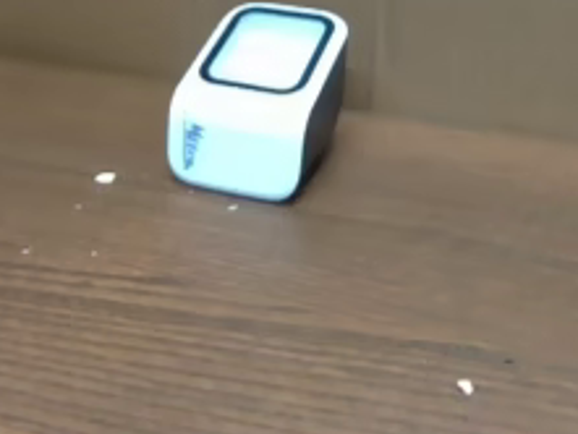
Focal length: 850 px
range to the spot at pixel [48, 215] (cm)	51.1
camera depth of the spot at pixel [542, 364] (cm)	39.9
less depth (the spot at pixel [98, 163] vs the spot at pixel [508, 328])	spot at pixel [508, 328]
